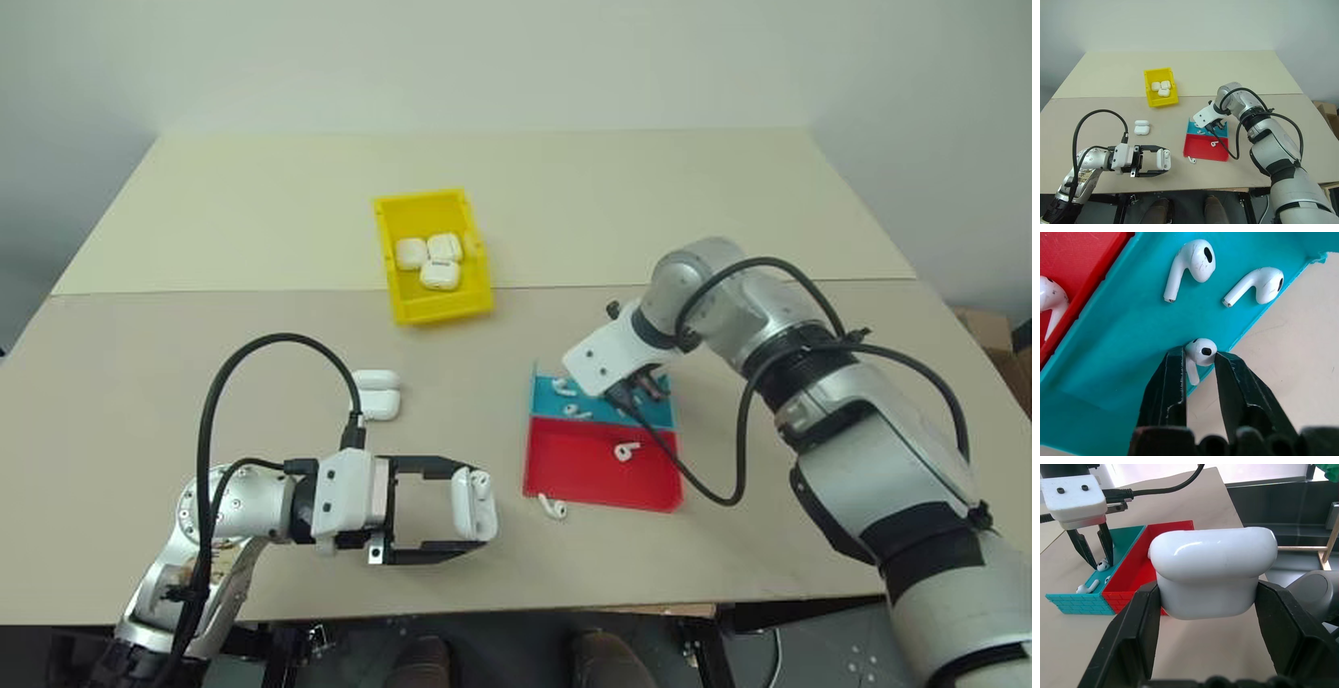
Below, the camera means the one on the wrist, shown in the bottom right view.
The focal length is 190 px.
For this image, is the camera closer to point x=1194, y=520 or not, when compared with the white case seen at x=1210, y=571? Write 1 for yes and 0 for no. 0
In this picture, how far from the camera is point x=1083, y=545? 23.6 cm
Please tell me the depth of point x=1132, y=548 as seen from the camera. 23.5 cm
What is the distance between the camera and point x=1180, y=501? 42.8 cm
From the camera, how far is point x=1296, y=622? 6.2 cm
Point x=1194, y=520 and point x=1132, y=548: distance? 14.9 cm
